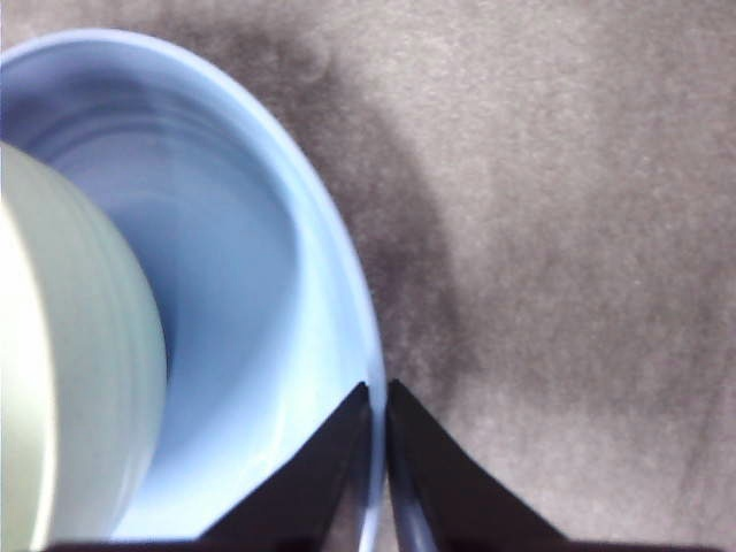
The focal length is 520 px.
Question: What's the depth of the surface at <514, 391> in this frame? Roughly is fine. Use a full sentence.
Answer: The surface at <514, 391> lies at roughly 5 inches from the camera.

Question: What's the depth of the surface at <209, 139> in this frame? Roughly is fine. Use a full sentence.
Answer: The surface at <209, 139> lies at roughly 6 inches from the camera.

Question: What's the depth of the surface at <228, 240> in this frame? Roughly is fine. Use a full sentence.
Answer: The surface at <228, 240> lies at roughly 6 inches from the camera.

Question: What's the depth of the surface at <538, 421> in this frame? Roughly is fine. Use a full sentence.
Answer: The surface at <538, 421> lies at roughly 5 inches from the camera.

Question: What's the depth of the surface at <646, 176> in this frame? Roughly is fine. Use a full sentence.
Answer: The surface at <646, 176> lies at roughly 5 inches from the camera.

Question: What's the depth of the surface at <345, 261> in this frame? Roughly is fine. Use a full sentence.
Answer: The surface at <345, 261> lies at roughly 5 inches from the camera.

